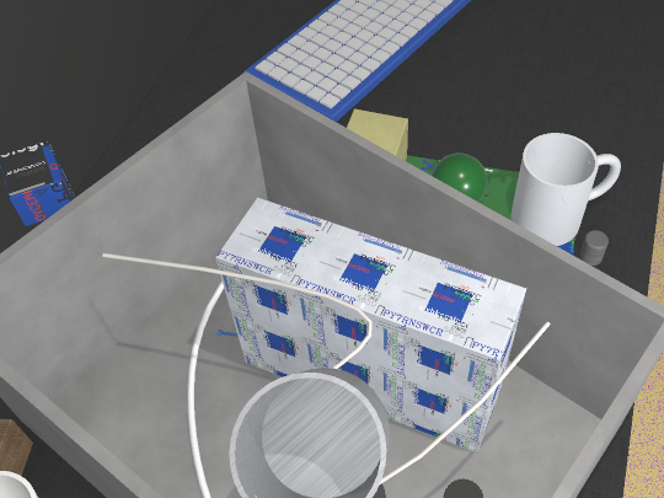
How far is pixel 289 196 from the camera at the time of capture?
29.57 inches

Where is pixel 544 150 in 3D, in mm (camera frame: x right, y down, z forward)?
(204, -95, 740)

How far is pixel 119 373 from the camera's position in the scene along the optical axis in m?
0.695

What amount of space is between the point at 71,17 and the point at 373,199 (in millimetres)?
558

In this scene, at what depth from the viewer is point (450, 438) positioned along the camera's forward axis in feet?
2.069

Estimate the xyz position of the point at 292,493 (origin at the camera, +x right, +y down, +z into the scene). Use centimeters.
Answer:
(-2.4, 15.2, 49.3)

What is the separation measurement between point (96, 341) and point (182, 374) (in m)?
0.077

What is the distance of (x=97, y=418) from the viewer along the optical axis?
671mm

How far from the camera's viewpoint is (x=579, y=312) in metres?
0.564

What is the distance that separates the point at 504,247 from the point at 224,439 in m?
0.277

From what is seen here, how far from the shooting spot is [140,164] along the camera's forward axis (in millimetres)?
618

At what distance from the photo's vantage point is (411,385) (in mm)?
589

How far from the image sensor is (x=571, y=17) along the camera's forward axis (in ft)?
3.184

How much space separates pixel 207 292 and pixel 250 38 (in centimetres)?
37.5

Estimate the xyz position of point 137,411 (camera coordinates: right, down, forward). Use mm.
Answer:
(-161, 135, 673)

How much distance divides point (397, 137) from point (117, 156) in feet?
0.998

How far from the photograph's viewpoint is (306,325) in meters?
0.588
